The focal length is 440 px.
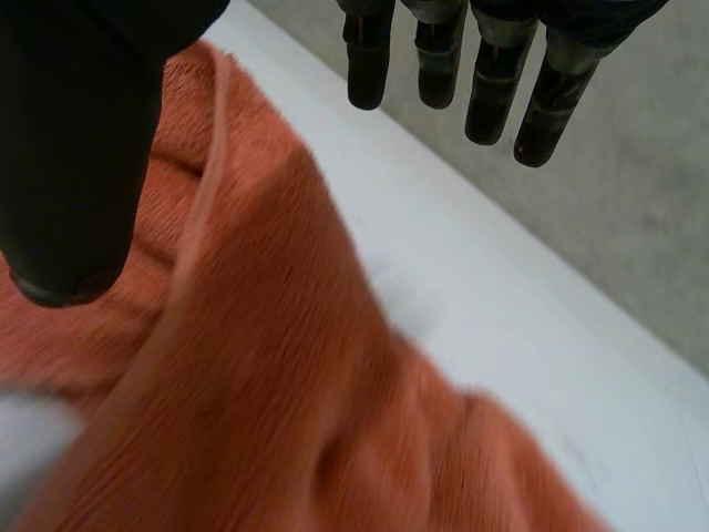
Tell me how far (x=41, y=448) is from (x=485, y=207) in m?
0.55

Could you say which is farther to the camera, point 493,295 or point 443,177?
point 443,177

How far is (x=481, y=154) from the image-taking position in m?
0.63

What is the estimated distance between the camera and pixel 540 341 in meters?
0.37

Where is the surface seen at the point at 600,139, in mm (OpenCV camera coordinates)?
(319, -157, 552)

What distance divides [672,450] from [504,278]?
0.632 feet

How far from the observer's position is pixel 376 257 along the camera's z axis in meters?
0.32

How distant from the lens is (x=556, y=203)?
597mm

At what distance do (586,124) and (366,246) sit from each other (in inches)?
16.00

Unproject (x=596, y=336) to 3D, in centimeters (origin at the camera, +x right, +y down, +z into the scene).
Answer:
(25.7, 7.7, 45.2)

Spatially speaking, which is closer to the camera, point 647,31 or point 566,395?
point 566,395

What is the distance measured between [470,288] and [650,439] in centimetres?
18.4

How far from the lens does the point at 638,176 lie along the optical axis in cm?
54.3

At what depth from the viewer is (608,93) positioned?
53.6cm

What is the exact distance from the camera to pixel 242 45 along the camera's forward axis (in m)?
0.53

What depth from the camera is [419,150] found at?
0.62m

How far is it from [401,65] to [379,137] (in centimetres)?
17.0

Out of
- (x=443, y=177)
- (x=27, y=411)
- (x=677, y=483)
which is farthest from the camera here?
(x=443, y=177)

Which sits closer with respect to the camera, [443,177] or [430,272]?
[430,272]

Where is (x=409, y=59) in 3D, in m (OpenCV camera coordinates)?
(0.087, -0.299, 0.641)

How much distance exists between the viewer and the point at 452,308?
0.33 m

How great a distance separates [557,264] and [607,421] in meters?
0.29

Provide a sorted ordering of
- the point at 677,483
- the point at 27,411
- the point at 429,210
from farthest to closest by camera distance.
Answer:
the point at 429,210, the point at 677,483, the point at 27,411
